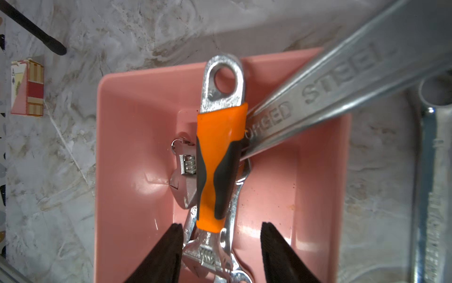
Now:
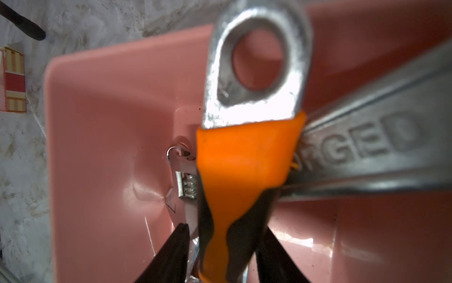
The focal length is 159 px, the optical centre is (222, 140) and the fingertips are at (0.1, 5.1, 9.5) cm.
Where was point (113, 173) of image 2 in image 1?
[135, 157]
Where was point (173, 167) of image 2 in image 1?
[178, 152]
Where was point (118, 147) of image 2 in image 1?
[139, 138]
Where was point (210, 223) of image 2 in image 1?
[204, 171]
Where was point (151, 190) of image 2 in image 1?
[158, 174]
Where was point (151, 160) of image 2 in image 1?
[161, 151]
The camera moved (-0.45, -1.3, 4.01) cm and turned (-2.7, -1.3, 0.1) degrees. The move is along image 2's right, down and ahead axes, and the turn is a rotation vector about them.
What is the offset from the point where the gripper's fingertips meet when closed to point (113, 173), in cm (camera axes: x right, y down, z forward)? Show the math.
Same point in image 1: (135, 157)
Lens distortion: small
Without the rotation = (135, 157) rotated by (2.7, 1.3, -0.1) degrees = (140, 149)
Disparity in x = 140 - 113 = 27 px
Pixels from centre = 140 - 222 = -82 px
Depth = (focal length * move right - pixels from centre * move ahead) / disparity = (159 * (-0.45) - (-82) * 4.01) / 27 = (-71.55 - (-328.82)) / 27 = 257.27 / 27 = 9.5 cm
Right of the camera: about -6.6 cm
Down from the camera: about 1.8 cm
Offset = (right, down, depth) - fingertips = (-6.6, 1.8, 9.5) - (0.1, 5.1, 9.5) = (-6.7, -3.3, 0.0) cm
Would the fingertips close on that exact spot? no
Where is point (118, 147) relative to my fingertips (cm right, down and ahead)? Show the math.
Same point in image 1: (139, 138)
Lens distortion: small
Without the rotation = (139, 138) rotated by (2.7, 1.3, -0.1) degrees = (143, 131)
Disparity in x = 143 - 118 = 25 px
Pixels from centre = 143 - 222 = -79 px
Depth = (focal length * move right - pixels from centre * move ahead) / disparity = (159 * (-0.45) - (-79) * 4.01) / 25 = (-71.55 - (-316.79)) / 25 = 245.24 / 25 = 9.8 cm
Right of the camera = (x - centre x) * depth / focal length = (118 - 222) * 9.8 / 159 = -6.4 cm
Down from the camera = (y - centre y) * depth / focal length = (147 - 140) * 9.8 / 159 = 0.4 cm
Offset = (right, down, depth) - fingertips = (-6.4, 0.4, 9.8) - (0.1, 5.1, 9.5) = (-6.5, -4.7, 0.3) cm
Would the fingertips close on that exact spot? no
